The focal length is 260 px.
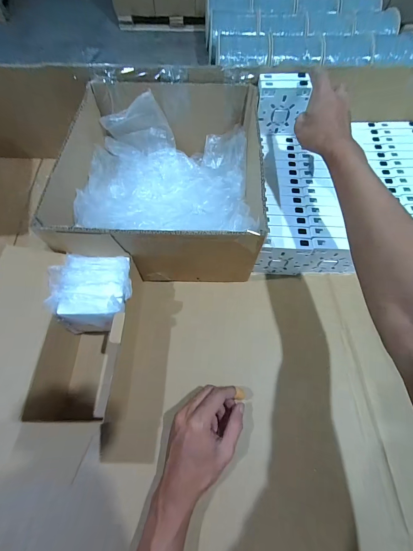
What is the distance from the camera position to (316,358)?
41.6cm

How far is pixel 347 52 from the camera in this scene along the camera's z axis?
5.918 feet

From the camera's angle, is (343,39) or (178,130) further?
(343,39)

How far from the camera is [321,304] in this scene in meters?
0.458

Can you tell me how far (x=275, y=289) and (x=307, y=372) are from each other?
0.471ft

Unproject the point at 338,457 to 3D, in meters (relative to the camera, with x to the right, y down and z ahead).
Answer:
(0.179, 0.248, 0.359)

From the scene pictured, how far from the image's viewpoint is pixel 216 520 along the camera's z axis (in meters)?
0.323

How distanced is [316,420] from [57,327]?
1.295 feet

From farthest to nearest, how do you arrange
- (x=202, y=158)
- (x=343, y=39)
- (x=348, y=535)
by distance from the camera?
(x=343, y=39), (x=202, y=158), (x=348, y=535)

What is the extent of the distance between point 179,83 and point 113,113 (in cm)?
14.2

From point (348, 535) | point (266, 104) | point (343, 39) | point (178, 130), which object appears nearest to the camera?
point (348, 535)

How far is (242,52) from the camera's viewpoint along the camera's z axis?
68.76 inches

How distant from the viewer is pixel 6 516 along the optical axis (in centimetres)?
32.0

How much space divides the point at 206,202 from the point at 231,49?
1891 mm

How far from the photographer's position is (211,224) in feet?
1.401

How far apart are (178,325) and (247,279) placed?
14.6cm

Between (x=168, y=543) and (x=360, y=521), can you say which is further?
(x=360, y=521)

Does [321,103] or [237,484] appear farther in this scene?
[321,103]

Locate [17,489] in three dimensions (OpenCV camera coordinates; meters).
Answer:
(-0.237, 0.268, 0.330)

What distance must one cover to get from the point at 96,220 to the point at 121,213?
6.0cm

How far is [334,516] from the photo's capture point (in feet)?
1.067

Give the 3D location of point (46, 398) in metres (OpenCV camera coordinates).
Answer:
(-0.217, 0.167, 0.357)

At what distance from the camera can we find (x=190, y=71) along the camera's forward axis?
18.16 inches
